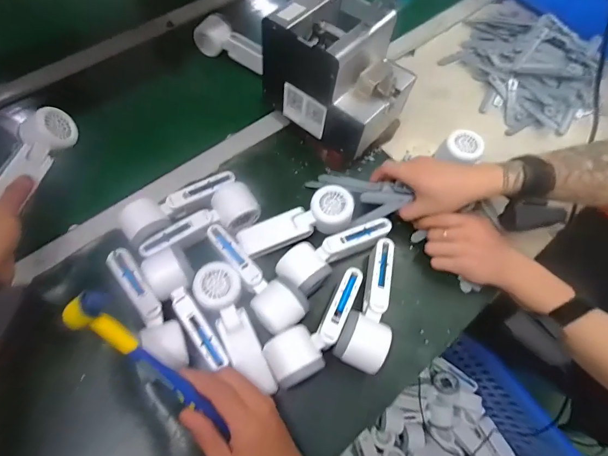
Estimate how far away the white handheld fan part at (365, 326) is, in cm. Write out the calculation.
Opposite edges: (394, 243), (346, 363)
Physical size ≈ 16.3 cm
Size in the image = √((394 − 346)² + (363 − 243)²) = 129 px
Focal length ≈ 350 px
Distance = focal length × physical size / size in the image = 350 × 16.3 / 129 = 44.2 cm
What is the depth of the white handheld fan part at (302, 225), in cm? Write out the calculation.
Opposite edges: (246, 253), (353, 196)
Physical size ≈ 17.0 cm
Size in the image = √((353 − 246)² + (253 − 196)²) = 121 px
Distance = focal length × physical size / size in the image = 350 × 17.0 / 121 = 49.2 cm
